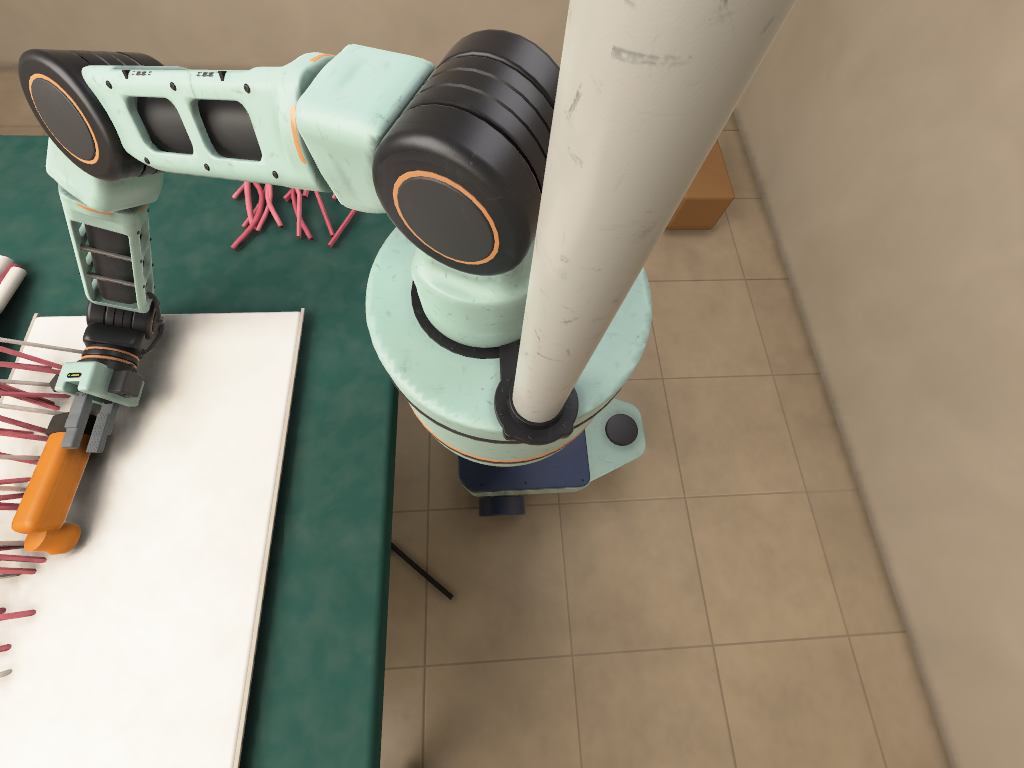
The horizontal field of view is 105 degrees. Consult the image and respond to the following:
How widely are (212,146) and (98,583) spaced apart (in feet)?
2.079

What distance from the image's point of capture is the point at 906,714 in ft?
3.968

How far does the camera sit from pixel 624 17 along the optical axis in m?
0.085

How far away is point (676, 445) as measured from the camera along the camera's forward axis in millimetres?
1463

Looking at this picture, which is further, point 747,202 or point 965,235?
point 747,202

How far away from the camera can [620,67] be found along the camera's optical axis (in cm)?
9.3

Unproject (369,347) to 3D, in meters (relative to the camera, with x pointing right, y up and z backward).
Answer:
(-0.263, 0.067, -0.730)

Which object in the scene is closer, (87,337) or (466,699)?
(87,337)

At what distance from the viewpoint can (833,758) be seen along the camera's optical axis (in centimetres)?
116.4

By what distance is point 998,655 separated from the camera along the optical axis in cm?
105.2

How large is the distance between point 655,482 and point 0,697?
4.872 ft

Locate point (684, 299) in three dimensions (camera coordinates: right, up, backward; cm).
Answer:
(73.3, 35.9, -167.9)

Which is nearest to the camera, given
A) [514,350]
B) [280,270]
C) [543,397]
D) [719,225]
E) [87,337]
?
[543,397]

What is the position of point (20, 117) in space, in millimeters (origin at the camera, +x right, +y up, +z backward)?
(-2310, 1253, -1858)

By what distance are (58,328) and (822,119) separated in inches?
93.33

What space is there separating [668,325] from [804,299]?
0.590 meters

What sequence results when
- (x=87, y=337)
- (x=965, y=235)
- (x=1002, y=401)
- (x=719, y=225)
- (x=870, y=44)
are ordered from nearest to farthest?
(x=87, y=337)
(x=1002, y=401)
(x=965, y=235)
(x=870, y=44)
(x=719, y=225)

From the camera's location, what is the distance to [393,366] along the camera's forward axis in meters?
0.430

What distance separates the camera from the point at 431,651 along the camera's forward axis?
121.1 cm

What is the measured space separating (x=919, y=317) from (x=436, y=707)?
187.8 cm

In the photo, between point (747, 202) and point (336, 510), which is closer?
point (336, 510)

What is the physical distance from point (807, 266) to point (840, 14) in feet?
2.920

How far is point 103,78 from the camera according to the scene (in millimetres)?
338
